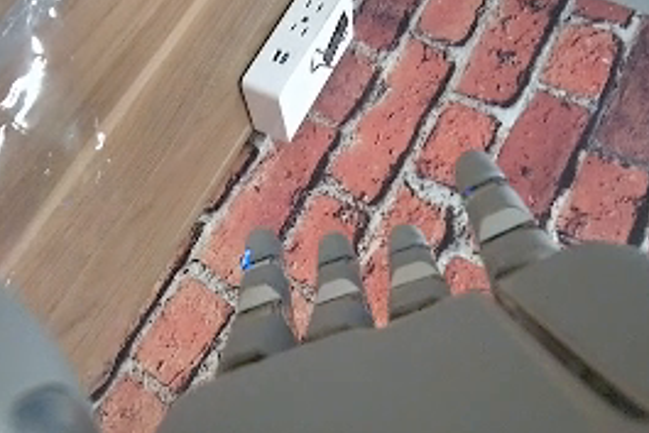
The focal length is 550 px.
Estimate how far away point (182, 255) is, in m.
0.53
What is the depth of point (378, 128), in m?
0.56
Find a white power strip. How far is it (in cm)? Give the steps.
Pixel: (300, 37)
Edges: (268, 38), (329, 75)
Apparent span = sqrt((329 - 268)^2 + (75 - 38)^2) = 71 px
Physical span ≈ 7.3 cm
Distance = focal length * physical span / apparent span = 550 * 7.3 / 71 = 56.5 cm
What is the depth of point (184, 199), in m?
0.50
